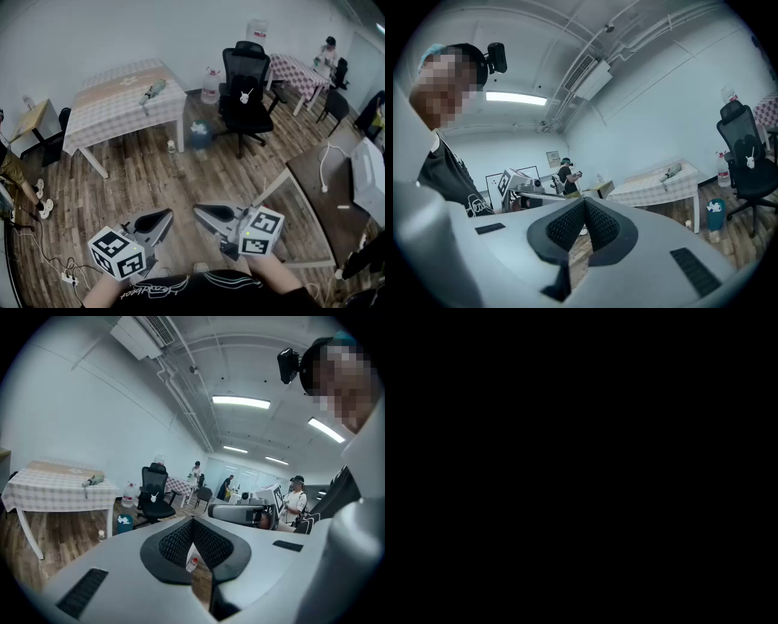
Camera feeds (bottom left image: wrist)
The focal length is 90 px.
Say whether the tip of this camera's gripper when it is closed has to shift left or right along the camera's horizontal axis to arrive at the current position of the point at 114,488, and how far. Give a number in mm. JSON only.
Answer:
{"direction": "left", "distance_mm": 781}

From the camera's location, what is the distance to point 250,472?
4710 millimetres

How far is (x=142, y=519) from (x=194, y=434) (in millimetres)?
3840

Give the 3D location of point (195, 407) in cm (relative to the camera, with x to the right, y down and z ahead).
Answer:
(9.9, -221.8, 280.5)

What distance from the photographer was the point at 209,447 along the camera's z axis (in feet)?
16.266

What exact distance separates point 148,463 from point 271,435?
5.002 m

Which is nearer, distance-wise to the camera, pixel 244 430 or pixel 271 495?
pixel 271 495

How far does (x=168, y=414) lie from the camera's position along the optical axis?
7.875ft

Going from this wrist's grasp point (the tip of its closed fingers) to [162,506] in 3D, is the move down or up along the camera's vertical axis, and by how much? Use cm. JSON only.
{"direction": "down", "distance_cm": 54.0}

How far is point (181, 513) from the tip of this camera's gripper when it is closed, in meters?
2.441

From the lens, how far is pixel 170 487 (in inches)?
106.11

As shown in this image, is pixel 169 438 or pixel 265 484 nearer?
pixel 169 438

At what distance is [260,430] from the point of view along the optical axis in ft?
10.717

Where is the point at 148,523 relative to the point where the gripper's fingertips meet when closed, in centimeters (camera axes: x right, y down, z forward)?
(-76.0, 86.5, 124.3)

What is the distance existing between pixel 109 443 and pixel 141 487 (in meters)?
1.110

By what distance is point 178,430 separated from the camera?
9.821ft

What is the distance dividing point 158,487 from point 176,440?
2.016 m

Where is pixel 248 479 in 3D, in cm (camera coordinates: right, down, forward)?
(318.1, 51.8, 469.5)

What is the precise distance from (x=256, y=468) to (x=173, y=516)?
199.86 inches

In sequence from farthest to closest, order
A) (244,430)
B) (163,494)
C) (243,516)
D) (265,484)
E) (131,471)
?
(265,484) → (244,430) → (131,471) → (163,494) → (243,516)

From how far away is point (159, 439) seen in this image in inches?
93.53

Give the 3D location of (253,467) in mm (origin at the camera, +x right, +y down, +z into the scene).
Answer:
(3549, -139, 4689)

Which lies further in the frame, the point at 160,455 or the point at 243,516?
the point at 160,455

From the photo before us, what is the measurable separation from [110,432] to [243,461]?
584.1cm

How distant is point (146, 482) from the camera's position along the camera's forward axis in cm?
144.4

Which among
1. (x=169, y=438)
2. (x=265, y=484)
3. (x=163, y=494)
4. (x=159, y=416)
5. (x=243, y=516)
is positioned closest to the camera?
(x=243, y=516)

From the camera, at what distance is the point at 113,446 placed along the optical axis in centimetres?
136.4
